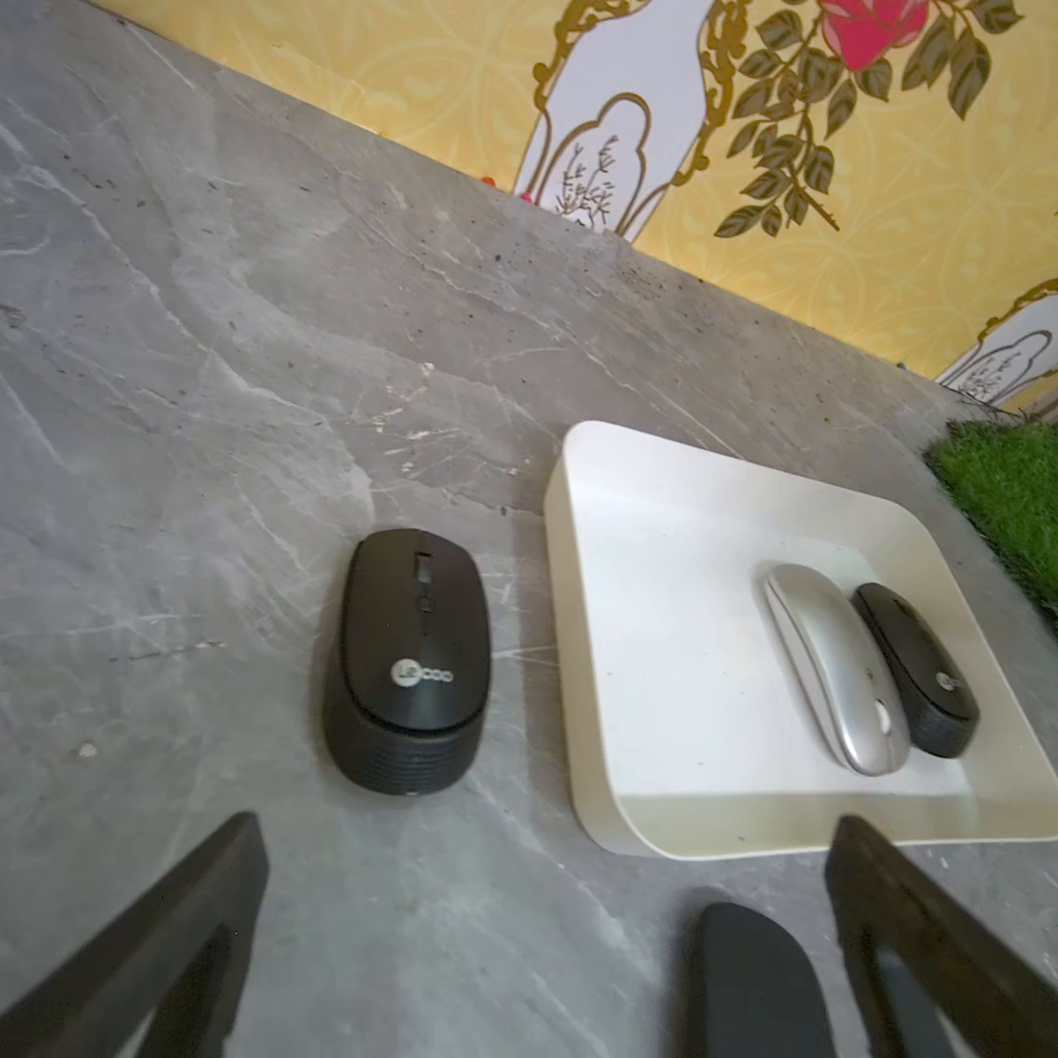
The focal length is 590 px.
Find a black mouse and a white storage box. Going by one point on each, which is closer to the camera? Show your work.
Black mouse: pixel (413, 648), depth ≈ 20.8 cm
White storage box: pixel (706, 773), depth ≈ 26.9 cm
Comparison: 20.8 < 26.9
Closer to the camera: black mouse
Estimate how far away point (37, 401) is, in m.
0.229
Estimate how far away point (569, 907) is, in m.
0.214
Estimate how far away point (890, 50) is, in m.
0.466
